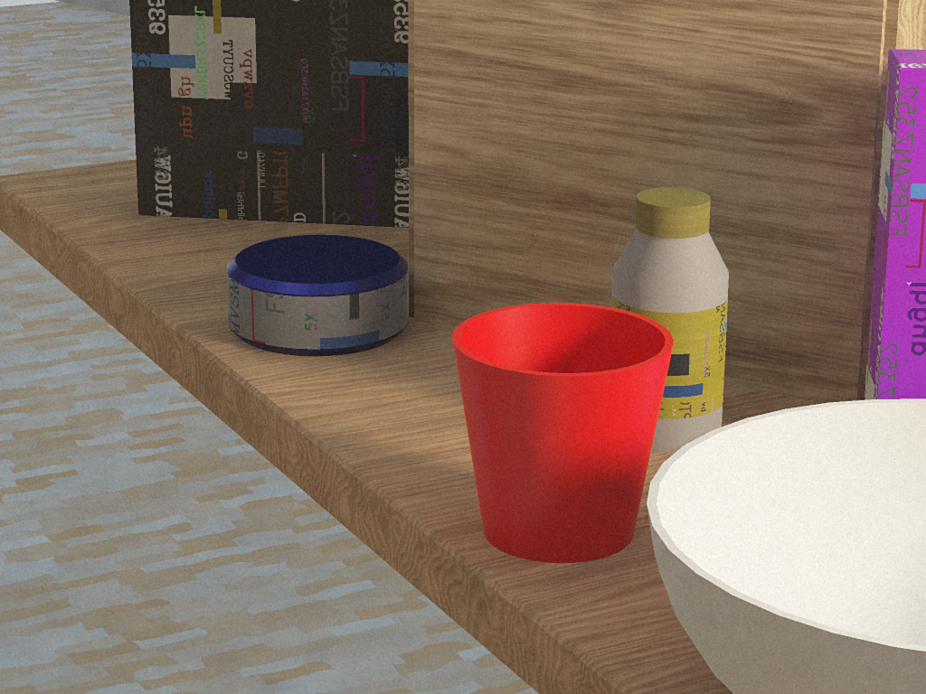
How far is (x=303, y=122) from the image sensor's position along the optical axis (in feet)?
4.071

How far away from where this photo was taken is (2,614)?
7.942 feet

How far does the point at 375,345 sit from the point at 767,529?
323mm

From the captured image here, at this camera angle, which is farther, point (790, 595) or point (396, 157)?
point (396, 157)

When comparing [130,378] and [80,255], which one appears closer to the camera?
[80,255]

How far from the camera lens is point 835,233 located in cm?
98.1

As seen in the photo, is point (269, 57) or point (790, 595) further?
point (269, 57)

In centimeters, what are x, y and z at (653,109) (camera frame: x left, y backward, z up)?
(-8.3, -100.9, 10.4)

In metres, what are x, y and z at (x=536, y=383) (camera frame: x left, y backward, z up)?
(-0.026, -0.815, -0.013)

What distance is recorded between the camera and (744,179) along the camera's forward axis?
0.996m

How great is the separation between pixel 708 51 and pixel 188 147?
1.212ft

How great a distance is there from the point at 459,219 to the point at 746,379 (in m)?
0.156

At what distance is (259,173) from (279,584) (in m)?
1.290

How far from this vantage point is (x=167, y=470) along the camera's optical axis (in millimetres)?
2791

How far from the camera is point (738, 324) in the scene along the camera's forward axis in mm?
1018

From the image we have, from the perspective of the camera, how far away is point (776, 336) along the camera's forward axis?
101.0 centimetres

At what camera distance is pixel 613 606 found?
2.676 feet
